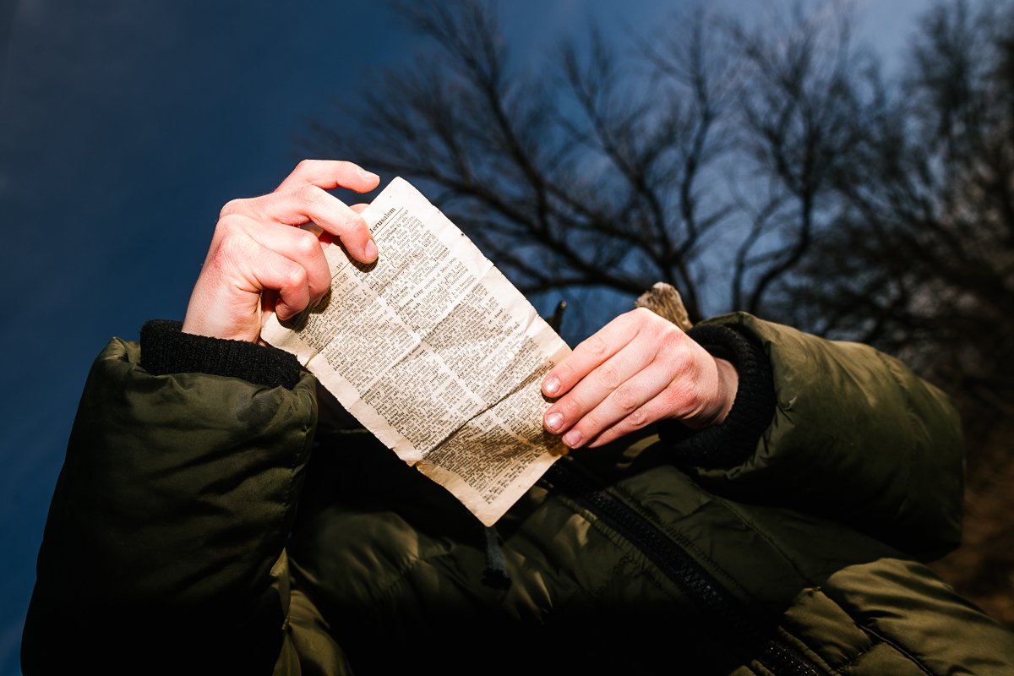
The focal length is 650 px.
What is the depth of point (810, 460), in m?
0.447
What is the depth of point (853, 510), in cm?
47.7
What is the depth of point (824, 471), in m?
0.452
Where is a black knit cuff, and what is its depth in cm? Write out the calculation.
Pixel: (214, 356)
Opposite edges: (141, 341), (299, 372)
Size in pixels = sqrt((299 - 141)**2 + (372 - 341)**2) = 161 px
Real size ~ 9.2 cm
Distance from the camera = focal length * real size / size in pixels = 650 * 9.2 / 161 = 37.1 cm
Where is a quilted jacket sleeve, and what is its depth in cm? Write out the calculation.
Pixel: (852, 441)
Opposite edges: (710, 321), (959, 518)
Size in pixels = sqrt((959 - 710)**2 + (518 - 321)**2) = 318 px
Real size ~ 23.2 cm
Distance from the camera = focal length * real size / size in pixels = 650 * 23.2 / 318 = 47.4 cm
